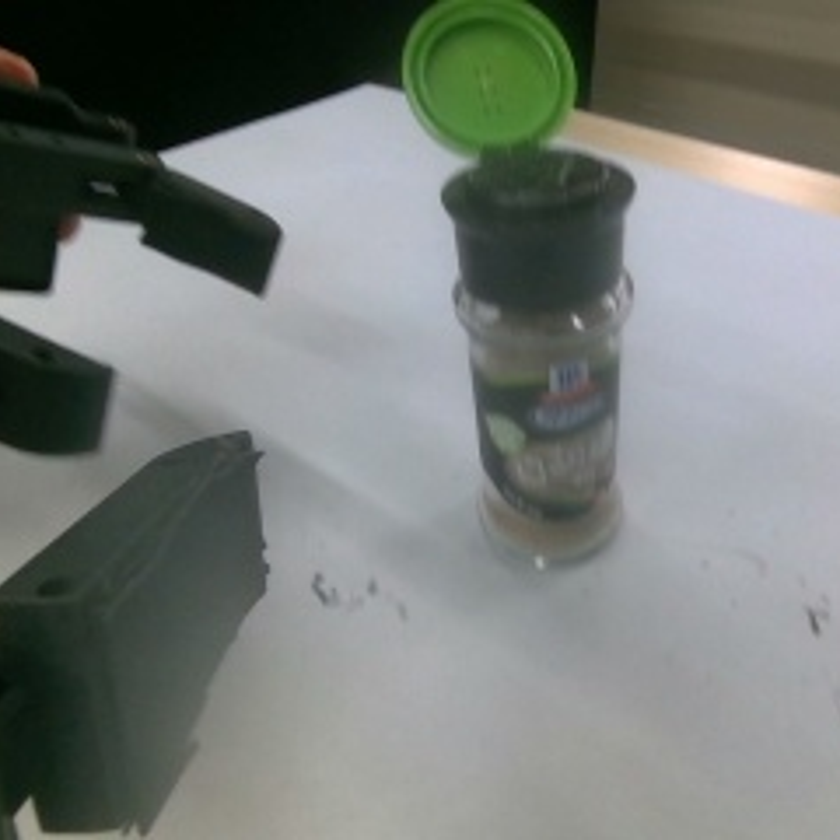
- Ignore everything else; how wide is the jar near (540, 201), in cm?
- 3.6cm
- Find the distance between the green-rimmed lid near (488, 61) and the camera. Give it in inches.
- 7.3in
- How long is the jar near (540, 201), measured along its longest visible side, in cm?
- 10.6cm
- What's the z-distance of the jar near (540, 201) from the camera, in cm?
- 15.3cm
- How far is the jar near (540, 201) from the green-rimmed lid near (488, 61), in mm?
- 55mm
